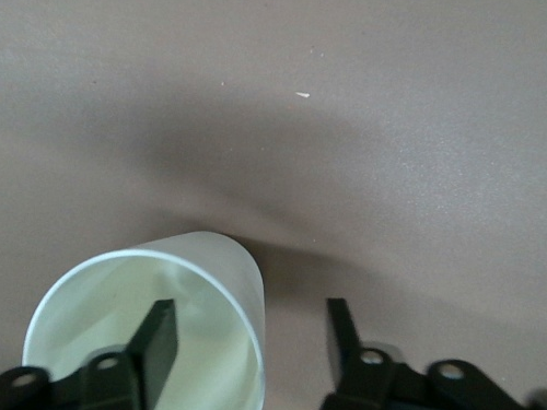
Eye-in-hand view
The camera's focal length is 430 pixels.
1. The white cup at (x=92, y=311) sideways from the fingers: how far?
For the white cup at (x=92, y=311): 0.059 m left.
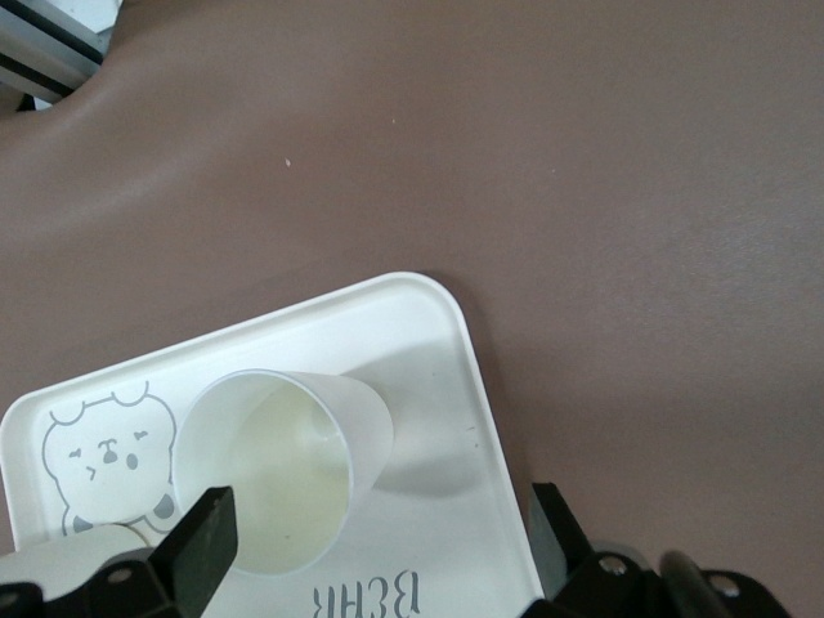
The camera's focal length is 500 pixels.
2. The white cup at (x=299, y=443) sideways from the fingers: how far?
For the white cup at (x=299, y=443): 0.051 m left.
